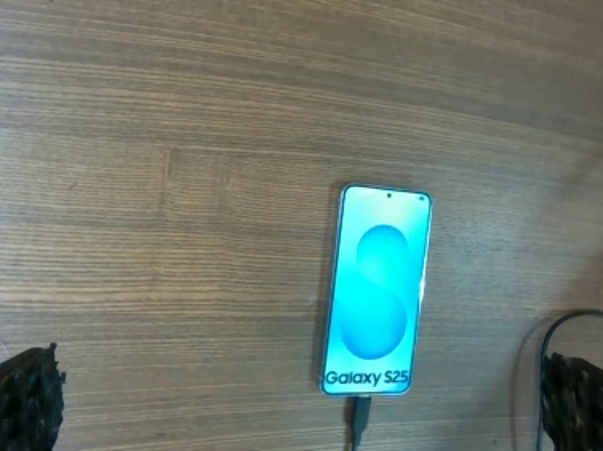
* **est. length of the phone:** 144 millimetres
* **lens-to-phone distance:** 364 millimetres
